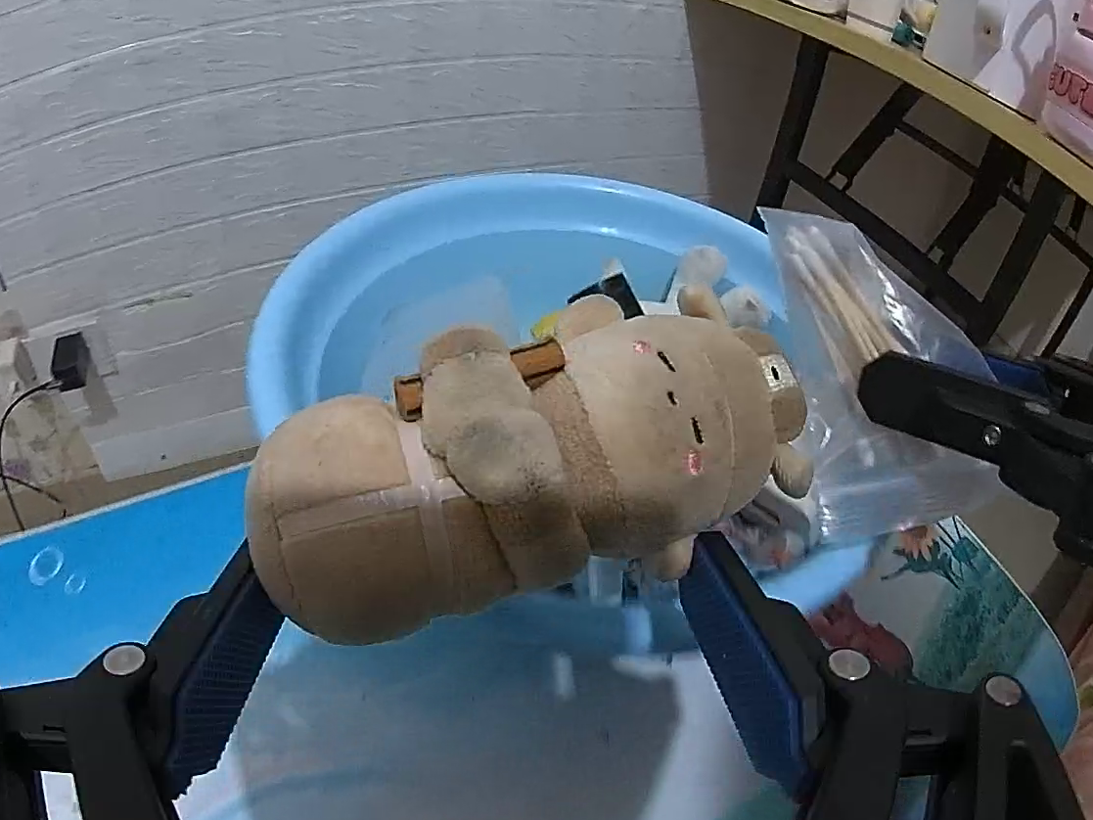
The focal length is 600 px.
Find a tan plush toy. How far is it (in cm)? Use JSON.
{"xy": [383, 523], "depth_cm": 8.4}
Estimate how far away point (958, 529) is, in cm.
25.3
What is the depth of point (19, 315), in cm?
58.3
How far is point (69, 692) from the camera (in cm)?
6.2
